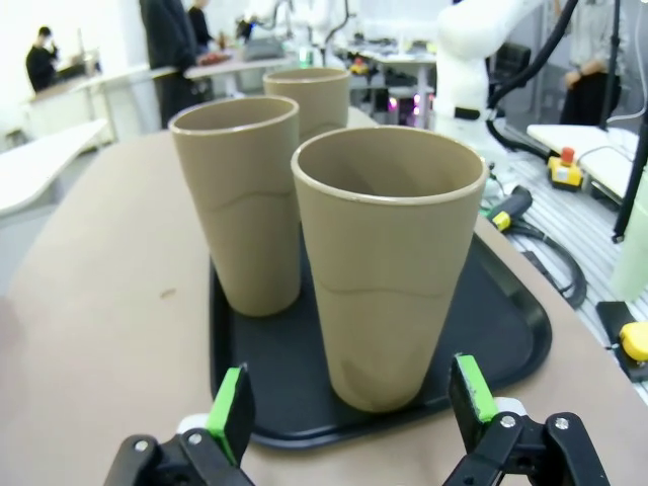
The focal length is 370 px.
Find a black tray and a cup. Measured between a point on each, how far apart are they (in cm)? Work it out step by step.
Black tray: at (496, 323), depth ≈ 27.7 cm
Cup: at (381, 316), depth ≈ 16.0 cm
Offset across the image ≈ 12.1 cm
Depth offset = 27.7 - 16.0 = 11.7 cm
Total distance = √(offset across the image² + depth offset²) = √(12.1² + 11.7²) = 16.8 cm
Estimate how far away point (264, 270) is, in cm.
26.8
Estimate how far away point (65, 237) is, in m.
0.422
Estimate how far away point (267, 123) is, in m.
0.204
